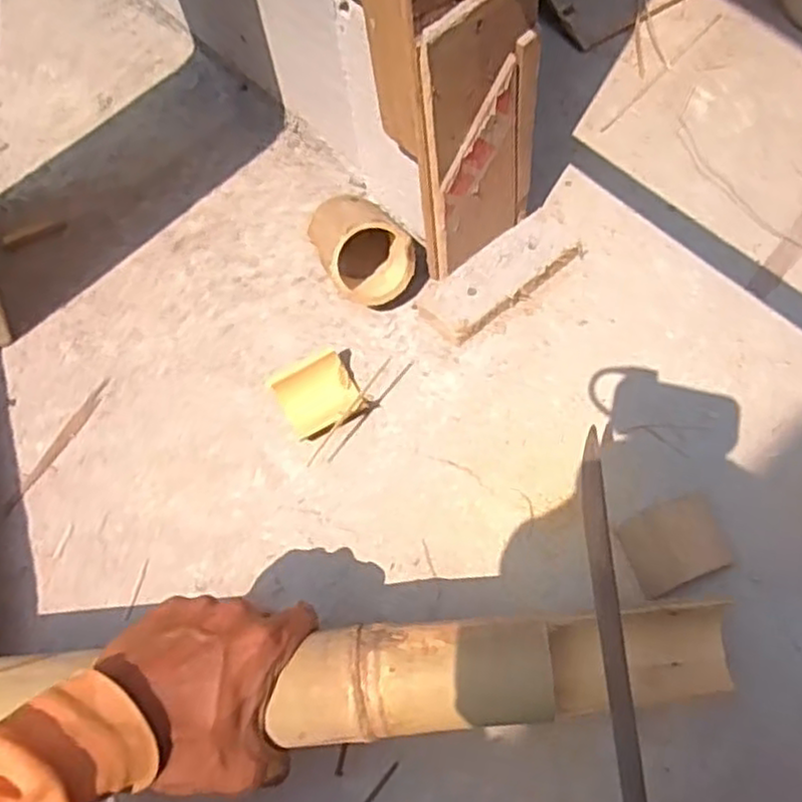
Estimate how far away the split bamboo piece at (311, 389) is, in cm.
59.7
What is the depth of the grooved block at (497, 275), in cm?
64.5
